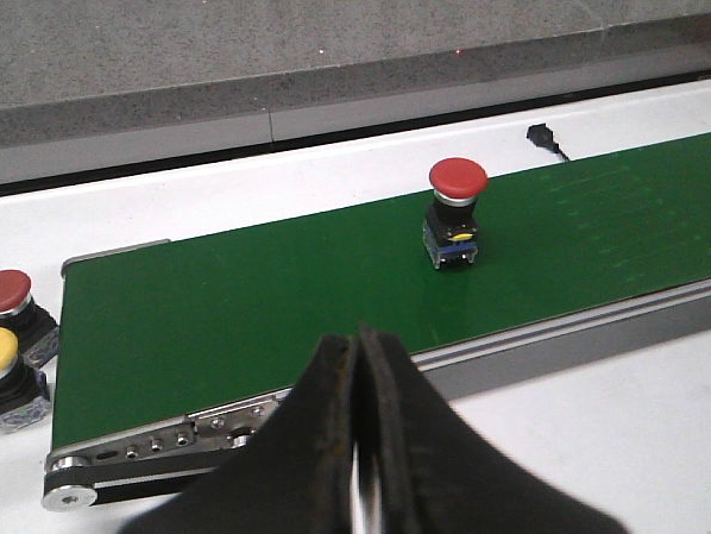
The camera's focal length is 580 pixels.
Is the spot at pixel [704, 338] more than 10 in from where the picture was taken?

Yes

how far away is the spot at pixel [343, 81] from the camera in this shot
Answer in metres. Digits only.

0.595

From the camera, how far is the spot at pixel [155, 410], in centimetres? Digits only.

35.4

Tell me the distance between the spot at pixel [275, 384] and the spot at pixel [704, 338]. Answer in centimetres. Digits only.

34.9

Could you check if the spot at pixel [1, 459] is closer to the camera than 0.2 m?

No

